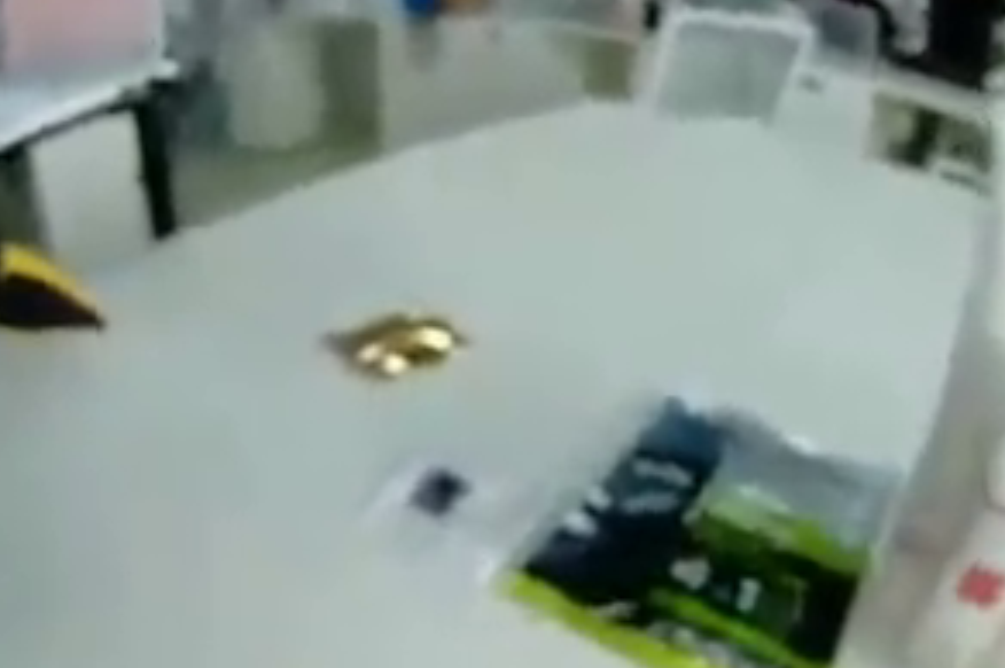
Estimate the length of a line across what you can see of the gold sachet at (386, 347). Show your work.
Physical span ~ 7.0 cm
Endpoints: (341, 360), (456, 327)
Apparent span = sqrt((456 - 341)**2 + (360 - 327)**2) = 120 px
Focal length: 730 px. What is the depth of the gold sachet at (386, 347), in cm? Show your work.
Distance = focal length * physical span / apparent span = 730 * 7.0 / 120 = 42.6 cm
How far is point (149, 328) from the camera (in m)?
0.431
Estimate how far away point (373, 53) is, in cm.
290.8
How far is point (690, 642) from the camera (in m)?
0.235
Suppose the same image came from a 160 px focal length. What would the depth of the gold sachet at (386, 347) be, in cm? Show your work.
Distance = focal length * physical span / apparent span = 160 * 7.0 / 120 = 9.3 cm
